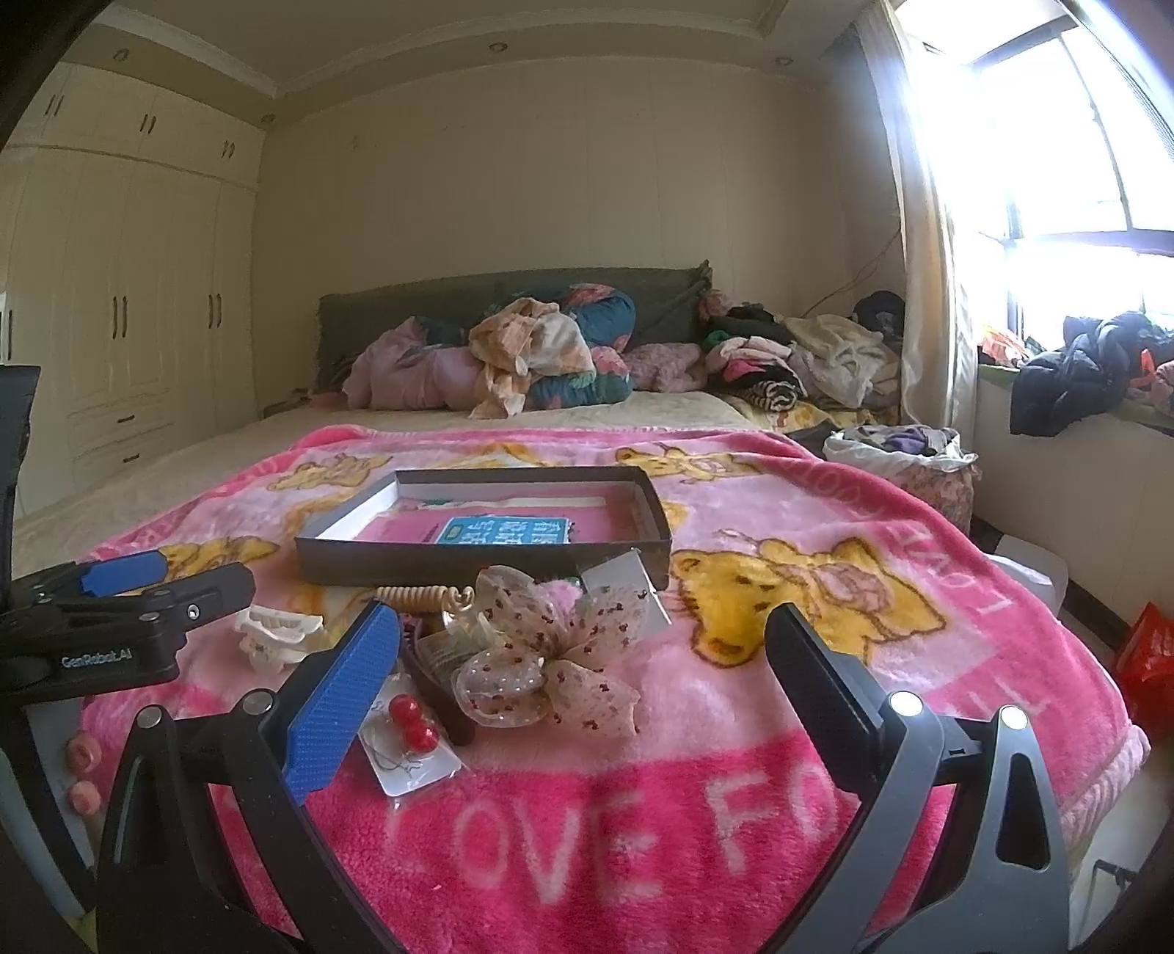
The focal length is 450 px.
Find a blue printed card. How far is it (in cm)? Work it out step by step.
Pixel: (475, 531)
Opposite edges: (442, 530), (569, 530)
Apparent span = 569 - 442 = 127 px
Physical span ~ 12.6 cm
Depth = focal length * physical span / apparent span = 450 * 12.6 / 127 = 44.6 cm
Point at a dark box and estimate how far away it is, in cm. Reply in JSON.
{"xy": [332, 558], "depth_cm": 31.5}
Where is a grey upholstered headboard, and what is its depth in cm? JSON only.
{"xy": [666, 296], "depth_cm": 209.0}
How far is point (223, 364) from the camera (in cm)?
212.5
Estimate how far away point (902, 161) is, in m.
1.17
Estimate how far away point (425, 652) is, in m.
0.23
